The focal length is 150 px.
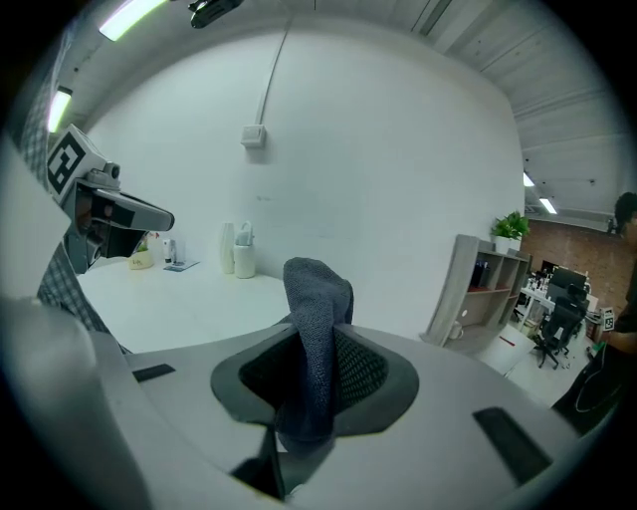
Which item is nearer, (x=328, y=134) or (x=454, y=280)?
(x=328, y=134)

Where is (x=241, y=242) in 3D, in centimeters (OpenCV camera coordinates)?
(-29.0, -3.9, 52.5)

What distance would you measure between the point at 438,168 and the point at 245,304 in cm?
97.7

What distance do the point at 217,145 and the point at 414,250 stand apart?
1042mm

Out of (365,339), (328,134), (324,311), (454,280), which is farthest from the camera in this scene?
(454,280)

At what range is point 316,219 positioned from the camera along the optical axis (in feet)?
1.994

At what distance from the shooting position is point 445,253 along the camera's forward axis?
0.648 metres

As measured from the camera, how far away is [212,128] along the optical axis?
1.641 feet

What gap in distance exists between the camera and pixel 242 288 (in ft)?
1.586

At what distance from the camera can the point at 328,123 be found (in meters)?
0.514

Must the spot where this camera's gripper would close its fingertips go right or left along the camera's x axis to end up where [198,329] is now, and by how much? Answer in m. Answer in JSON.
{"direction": "left", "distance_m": 0.266}

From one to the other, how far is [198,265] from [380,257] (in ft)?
2.804

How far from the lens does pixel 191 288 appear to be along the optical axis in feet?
1.363

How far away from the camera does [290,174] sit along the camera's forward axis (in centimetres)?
56.6

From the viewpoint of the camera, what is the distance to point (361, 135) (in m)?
0.527

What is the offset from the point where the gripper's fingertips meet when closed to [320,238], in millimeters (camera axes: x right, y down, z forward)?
(16, -114, 519)

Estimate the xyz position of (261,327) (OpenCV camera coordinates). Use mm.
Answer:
(-135, 175, 320)

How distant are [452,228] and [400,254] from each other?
33.9 cm

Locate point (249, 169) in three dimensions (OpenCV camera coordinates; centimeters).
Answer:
(-29.5, -35.3, 55.7)

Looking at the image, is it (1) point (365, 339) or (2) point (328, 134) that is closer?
(1) point (365, 339)

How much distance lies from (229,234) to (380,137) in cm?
74.9

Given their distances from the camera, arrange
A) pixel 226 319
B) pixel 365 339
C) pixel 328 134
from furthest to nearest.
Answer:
pixel 328 134, pixel 226 319, pixel 365 339

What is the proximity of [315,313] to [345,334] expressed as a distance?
2.6cm

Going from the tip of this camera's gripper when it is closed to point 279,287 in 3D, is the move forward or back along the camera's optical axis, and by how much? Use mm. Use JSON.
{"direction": "forward", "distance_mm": 421}

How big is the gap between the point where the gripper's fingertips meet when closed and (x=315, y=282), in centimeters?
3.4

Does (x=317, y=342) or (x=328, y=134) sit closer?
(x=317, y=342)

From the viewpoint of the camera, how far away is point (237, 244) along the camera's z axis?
1.727 feet
